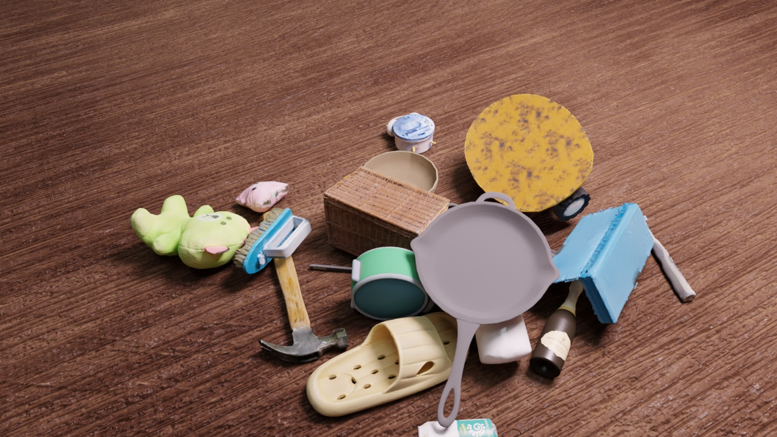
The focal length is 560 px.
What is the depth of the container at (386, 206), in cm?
96.8
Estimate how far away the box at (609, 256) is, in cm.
91.7
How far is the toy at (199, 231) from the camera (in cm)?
99.1
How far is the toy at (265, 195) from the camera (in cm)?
108.6
